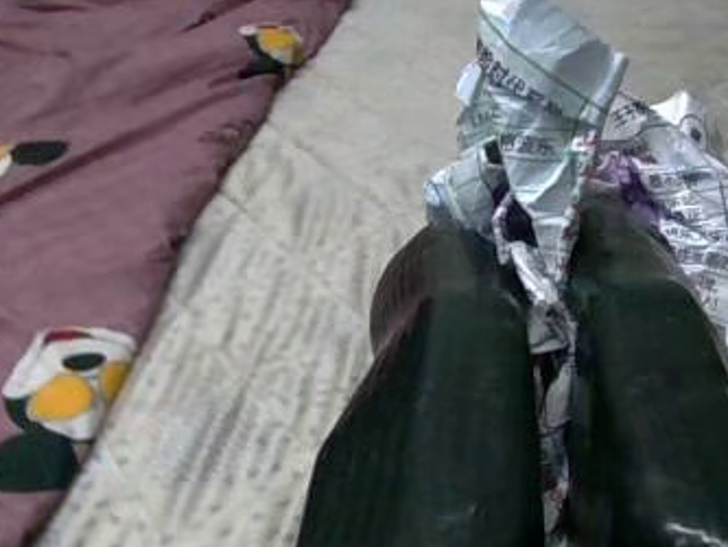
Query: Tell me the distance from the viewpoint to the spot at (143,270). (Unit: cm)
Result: 68.8 cm.
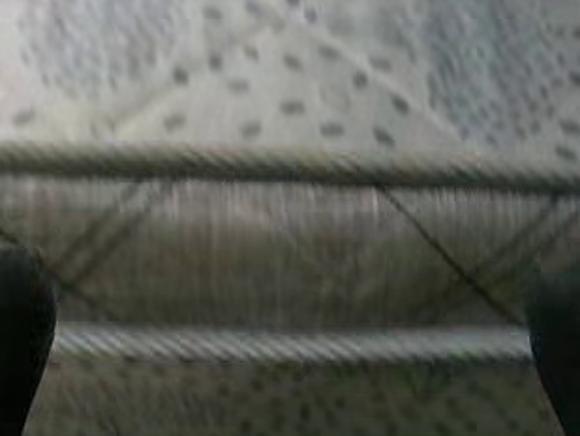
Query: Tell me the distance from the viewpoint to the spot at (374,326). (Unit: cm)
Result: 28.3 cm.
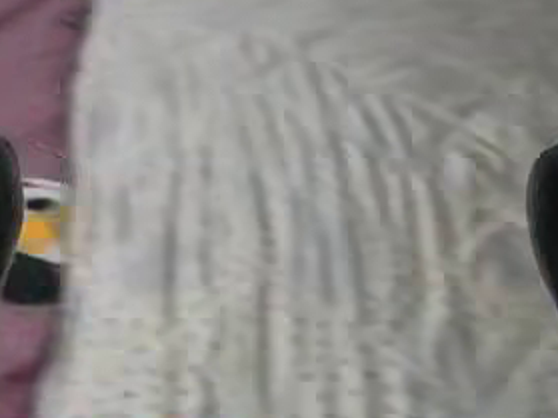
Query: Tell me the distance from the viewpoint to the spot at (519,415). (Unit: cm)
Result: 54.5 cm.
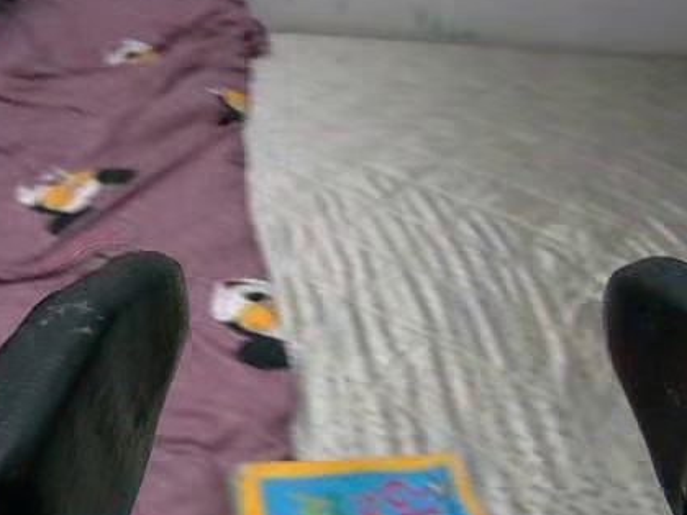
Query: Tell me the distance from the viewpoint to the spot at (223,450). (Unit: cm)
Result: 50.2 cm.
